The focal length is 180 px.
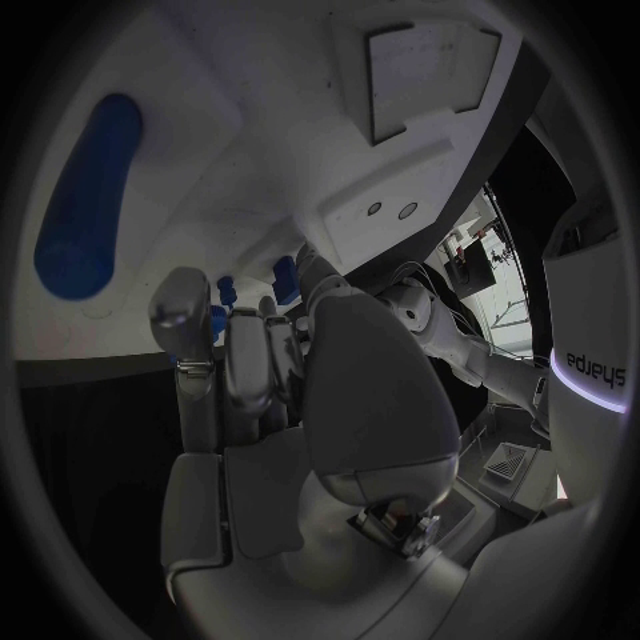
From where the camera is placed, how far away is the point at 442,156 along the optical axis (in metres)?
0.093

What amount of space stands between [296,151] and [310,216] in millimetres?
48

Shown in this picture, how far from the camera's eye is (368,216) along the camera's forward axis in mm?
135

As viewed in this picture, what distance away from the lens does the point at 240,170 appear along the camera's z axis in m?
0.066

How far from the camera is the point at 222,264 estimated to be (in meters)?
0.116

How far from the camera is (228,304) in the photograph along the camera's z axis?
13.7 centimetres

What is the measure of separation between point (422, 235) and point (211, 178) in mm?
315

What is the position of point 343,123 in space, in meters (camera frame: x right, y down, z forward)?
(0.013, -0.074, 0.065)

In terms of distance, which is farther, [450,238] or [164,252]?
[450,238]

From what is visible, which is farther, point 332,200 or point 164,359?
point 164,359

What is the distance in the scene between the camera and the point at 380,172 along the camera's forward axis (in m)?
0.101

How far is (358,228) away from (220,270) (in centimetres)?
11.6

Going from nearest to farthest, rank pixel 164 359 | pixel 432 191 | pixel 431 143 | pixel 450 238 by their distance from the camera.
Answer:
pixel 431 143, pixel 432 191, pixel 164 359, pixel 450 238

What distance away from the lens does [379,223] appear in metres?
0.154

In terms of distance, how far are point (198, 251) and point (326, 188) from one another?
0.085 m

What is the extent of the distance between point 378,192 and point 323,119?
0.065 meters

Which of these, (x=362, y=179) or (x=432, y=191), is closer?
(x=362, y=179)

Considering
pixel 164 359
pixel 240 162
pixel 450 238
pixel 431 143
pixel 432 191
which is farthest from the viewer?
pixel 450 238

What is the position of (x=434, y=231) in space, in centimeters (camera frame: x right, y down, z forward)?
(22.2, -13.2, 27.7)

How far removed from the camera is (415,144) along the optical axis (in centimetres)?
8.6

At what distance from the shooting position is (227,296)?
131 mm

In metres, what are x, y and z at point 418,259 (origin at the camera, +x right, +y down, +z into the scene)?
(0.278, -0.130, 0.429)
